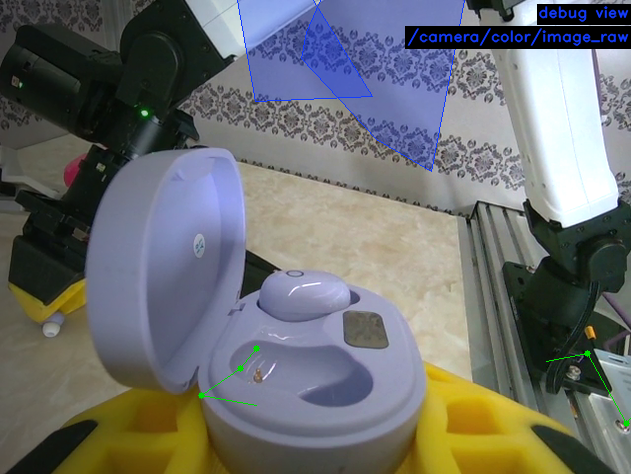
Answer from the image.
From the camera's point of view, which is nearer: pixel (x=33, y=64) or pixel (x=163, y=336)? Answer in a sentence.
Of pixel (x=33, y=64) and pixel (x=163, y=336), the camera is closer to pixel (x=163, y=336).
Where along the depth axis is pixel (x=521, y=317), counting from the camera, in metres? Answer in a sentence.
Pixel (x=521, y=317) sits 0.419 m from the camera.
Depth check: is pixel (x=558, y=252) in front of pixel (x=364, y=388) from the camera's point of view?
no
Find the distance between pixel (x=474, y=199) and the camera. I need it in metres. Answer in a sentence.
Measured from the camera, pixel (x=474, y=199) is 0.704 m away.
